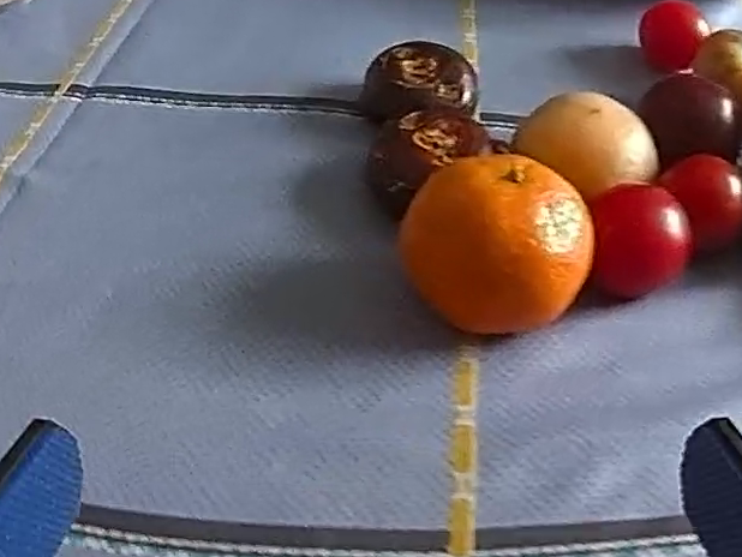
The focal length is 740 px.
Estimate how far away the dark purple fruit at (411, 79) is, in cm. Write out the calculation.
Physical size ≈ 3.9 cm
Edge pixels: (363, 84), (476, 73)
Size in the image = sqrt((476 - 363)^2 + (84 - 73)^2) = 114 px
Distance = focal length * physical size / size in the image = 740 * 3.9 / 114 = 25.3 cm
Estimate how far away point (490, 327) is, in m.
0.177
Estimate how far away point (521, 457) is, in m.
0.154
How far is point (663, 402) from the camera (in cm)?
16.7
